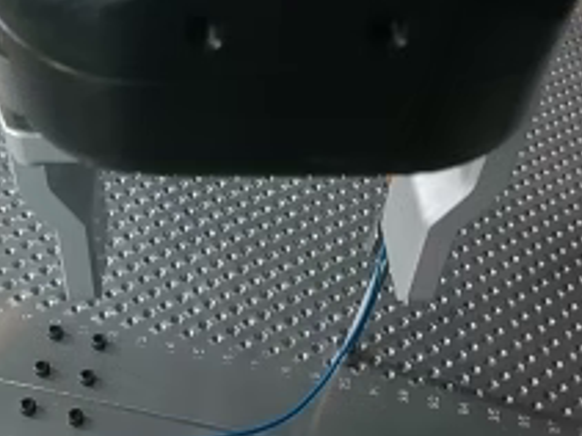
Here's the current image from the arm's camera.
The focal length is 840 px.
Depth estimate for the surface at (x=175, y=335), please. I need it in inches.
22.3 inches

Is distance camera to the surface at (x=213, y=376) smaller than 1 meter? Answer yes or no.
yes

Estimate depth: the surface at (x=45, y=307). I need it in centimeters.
56.0 centimeters

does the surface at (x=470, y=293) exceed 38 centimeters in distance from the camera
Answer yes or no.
yes

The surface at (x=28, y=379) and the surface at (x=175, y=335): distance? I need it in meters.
0.104 meters

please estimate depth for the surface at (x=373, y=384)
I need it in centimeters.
57.4 centimeters

